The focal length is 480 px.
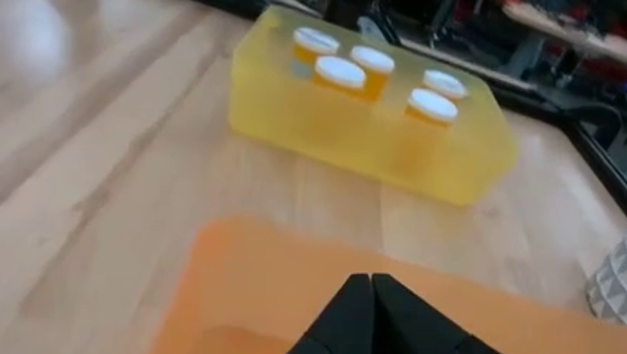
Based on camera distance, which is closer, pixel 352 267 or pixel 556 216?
pixel 352 267

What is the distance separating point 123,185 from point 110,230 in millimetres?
44

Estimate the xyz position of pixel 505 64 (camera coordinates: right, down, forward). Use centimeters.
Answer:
(129.3, -75.5, 326.0)

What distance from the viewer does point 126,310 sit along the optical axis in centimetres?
24.1

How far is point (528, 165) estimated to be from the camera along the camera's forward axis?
0.56 metres

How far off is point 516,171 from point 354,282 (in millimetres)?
492

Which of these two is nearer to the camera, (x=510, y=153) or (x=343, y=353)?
(x=343, y=353)

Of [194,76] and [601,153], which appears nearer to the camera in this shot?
[194,76]

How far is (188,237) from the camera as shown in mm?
298

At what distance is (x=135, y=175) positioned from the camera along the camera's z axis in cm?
33.2

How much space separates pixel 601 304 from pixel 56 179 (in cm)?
39.3

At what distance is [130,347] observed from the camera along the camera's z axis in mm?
225

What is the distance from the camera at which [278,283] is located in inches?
9.24

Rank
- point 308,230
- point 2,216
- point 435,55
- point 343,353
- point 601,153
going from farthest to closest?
point 435,55
point 601,153
point 308,230
point 2,216
point 343,353

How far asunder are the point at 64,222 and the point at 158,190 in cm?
6.5

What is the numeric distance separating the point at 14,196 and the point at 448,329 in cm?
28.7

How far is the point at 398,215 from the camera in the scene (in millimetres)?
391

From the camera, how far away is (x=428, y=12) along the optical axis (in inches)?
151.03

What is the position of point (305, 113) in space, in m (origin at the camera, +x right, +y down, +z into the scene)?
(-0.007, -0.051, 0.395)

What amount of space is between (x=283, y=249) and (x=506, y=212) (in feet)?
0.99

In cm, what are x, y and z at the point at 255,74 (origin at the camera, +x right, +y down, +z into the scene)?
(-4.6, -7.9, 38.2)

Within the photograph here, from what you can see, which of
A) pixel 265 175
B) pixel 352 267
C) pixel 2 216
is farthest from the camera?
pixel 265 175

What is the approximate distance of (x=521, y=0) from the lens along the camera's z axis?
2.92 meters
